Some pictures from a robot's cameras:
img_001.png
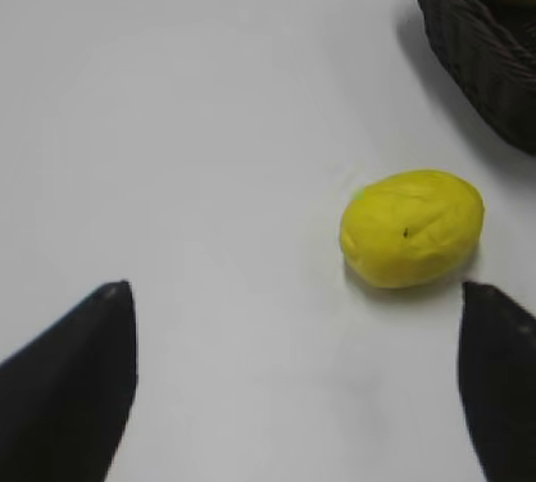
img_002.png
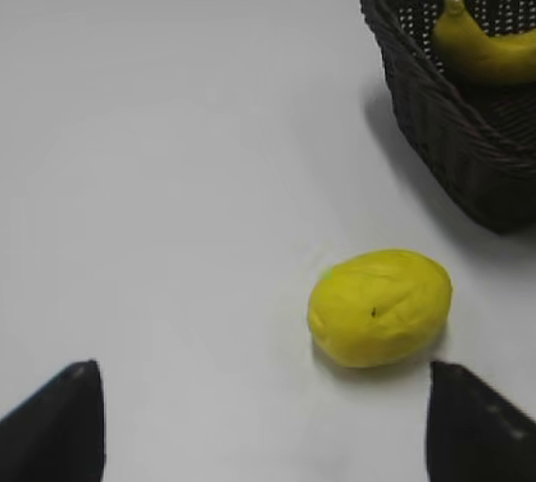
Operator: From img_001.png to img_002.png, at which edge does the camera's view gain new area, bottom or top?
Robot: Top.
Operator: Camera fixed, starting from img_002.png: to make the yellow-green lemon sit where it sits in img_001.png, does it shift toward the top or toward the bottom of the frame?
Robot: Toward the top.
